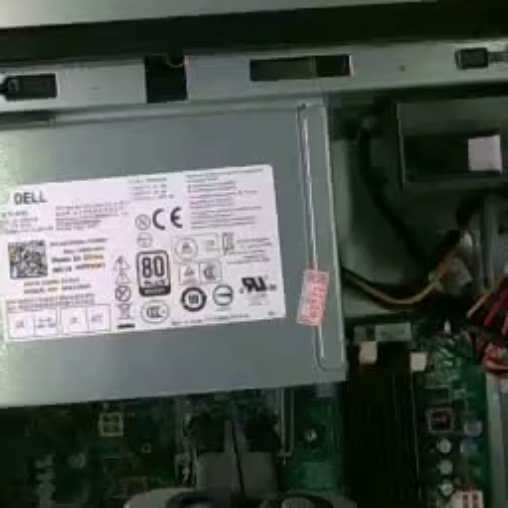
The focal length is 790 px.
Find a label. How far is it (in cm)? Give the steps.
Location: (145, 251)
Endpoints: (132, 177), (145, 330)
Size in pixels = √((145 − 132)² + (330 − 177)²) = 154 px
Actual size ≈ 4.2 cm
Distance from the camera = focal length × actual size / size in pixels = 790 × 4.2 / 154 = 21.5 cm
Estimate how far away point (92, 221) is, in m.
0.215
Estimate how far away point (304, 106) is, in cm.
21.7
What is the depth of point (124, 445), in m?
0.348
